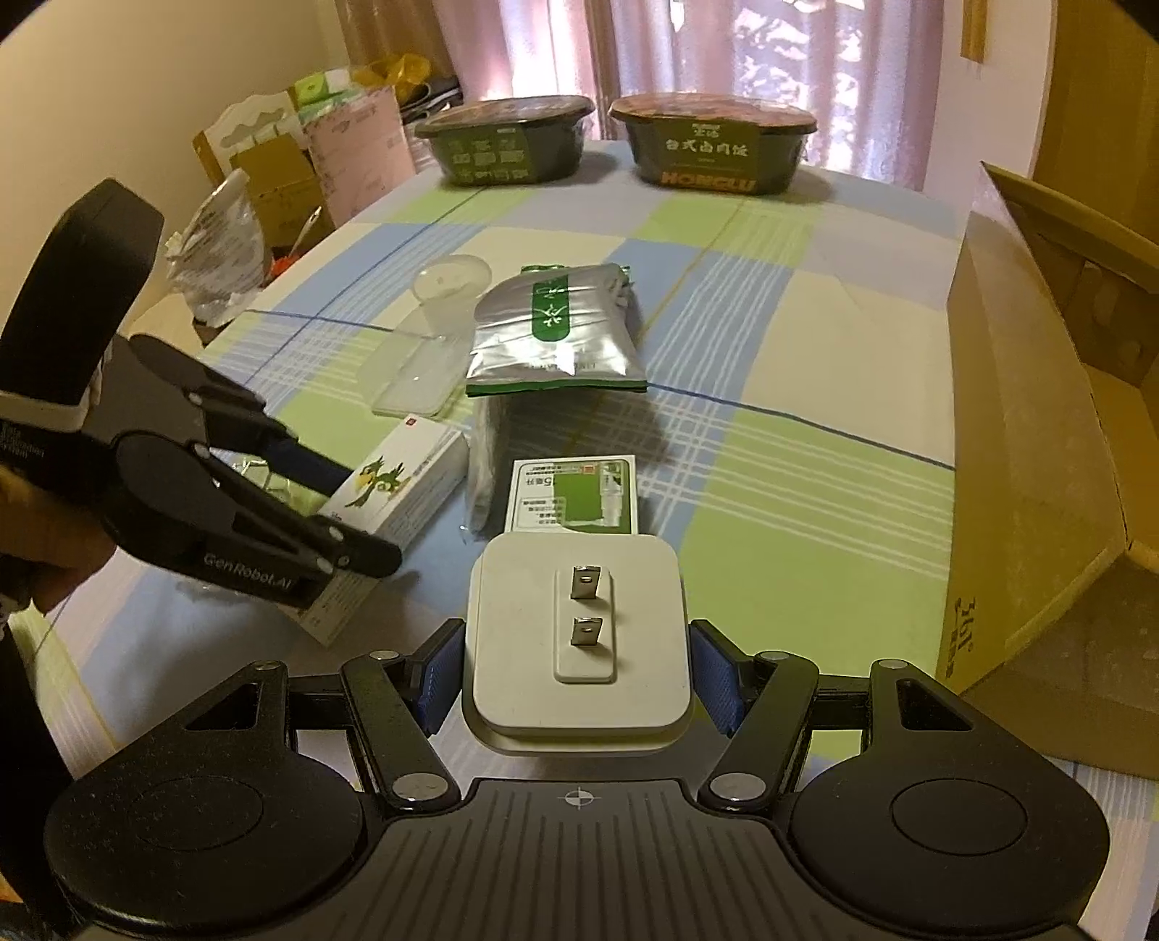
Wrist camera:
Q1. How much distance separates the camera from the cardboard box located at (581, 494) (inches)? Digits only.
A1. 9

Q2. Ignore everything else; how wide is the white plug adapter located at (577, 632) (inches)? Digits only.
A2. 2

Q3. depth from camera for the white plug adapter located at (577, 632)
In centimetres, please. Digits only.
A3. 12

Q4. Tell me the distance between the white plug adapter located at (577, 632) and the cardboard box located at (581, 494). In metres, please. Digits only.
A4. 0.12

